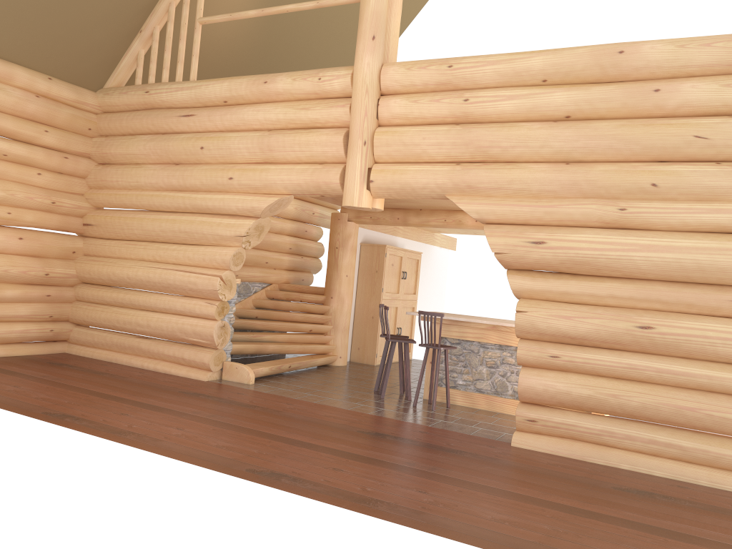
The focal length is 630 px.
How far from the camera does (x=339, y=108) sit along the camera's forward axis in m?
8.42

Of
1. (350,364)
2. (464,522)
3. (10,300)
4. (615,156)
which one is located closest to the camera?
(464,522)

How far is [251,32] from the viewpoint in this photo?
1193 cm

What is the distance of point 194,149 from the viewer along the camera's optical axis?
9537 millimetres

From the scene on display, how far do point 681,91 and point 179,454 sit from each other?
6051 millimetres

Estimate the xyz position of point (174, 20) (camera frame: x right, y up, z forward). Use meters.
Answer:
(-3.10, 4.10, 10.23)

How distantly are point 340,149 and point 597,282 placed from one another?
3.66 metres

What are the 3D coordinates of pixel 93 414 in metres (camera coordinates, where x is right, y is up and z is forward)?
(-2.85, -1.47, 6.63)

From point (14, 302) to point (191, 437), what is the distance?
5.37 metres

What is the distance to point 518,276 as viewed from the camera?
724 centimetres

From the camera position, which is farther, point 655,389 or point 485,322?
point 485,322

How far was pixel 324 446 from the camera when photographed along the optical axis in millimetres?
6245

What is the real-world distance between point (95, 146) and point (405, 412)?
6778 millimetres

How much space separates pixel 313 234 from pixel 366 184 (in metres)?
5.48

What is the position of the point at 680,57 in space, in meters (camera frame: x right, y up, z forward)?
(3.24, 2.23, 6.52)

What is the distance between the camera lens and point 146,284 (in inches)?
386

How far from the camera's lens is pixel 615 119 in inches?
274

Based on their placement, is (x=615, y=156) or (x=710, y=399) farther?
(x=615, y=156)

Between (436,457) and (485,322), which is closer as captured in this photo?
(436,457)

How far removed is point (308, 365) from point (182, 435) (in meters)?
4.93

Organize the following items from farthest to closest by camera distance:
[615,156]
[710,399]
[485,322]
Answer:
[485,322] > [615,156] > [710,399]

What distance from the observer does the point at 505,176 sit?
7.26 meters

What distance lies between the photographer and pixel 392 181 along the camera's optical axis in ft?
26.0
